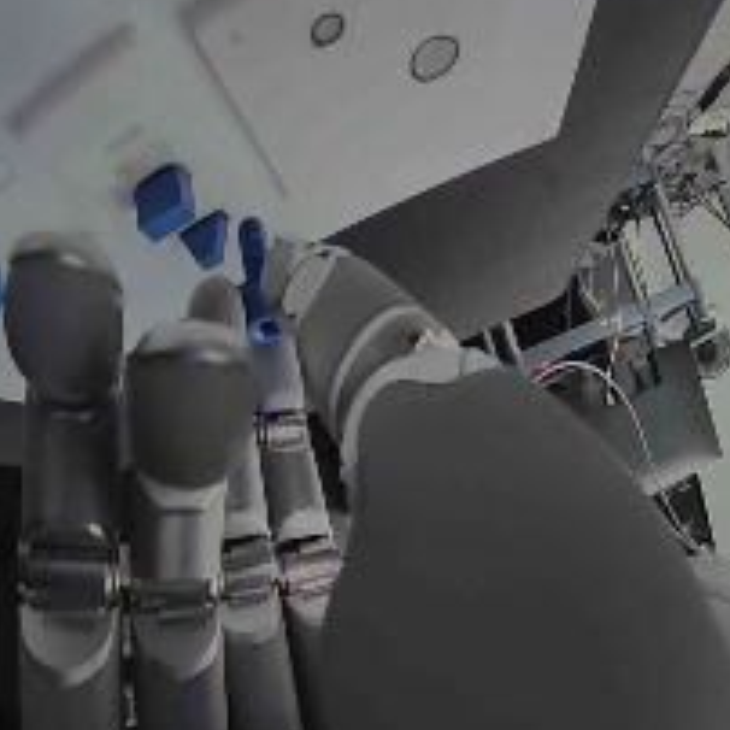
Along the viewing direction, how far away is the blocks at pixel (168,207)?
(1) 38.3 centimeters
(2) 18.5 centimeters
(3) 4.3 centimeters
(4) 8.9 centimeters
(2) 18.5 centimeters

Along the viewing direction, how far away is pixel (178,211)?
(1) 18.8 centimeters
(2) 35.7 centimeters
(1) 18.8 centimeters

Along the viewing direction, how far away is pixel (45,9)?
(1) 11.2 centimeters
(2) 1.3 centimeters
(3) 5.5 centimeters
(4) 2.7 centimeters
(1) 11.2 centimeters

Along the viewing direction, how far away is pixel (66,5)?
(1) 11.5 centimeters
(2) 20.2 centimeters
(1) 11.5 centimeters

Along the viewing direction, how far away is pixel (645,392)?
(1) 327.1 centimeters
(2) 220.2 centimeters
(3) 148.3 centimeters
(3) 148.3 centimeters

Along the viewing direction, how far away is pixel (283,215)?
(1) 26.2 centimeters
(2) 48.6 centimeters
(1) 26.2 centimeters

